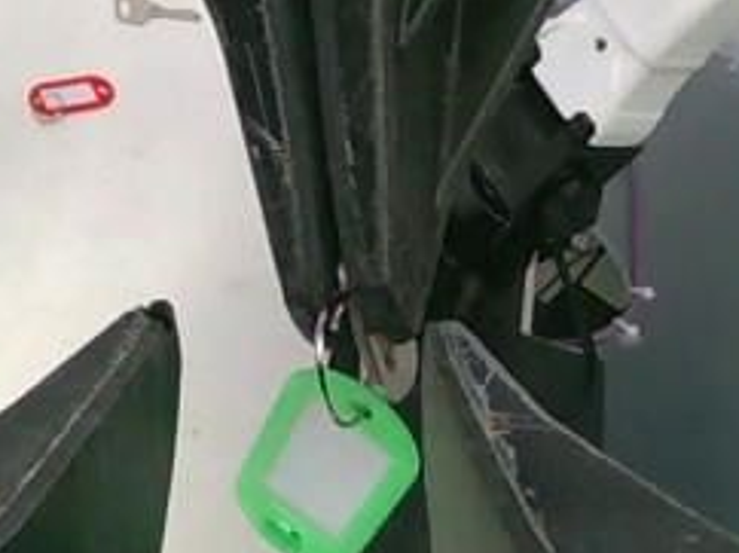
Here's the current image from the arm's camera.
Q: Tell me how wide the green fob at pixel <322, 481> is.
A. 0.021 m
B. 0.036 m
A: A
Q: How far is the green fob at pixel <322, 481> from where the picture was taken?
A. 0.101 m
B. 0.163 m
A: B
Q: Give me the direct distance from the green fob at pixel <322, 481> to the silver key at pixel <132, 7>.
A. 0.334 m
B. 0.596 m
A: B
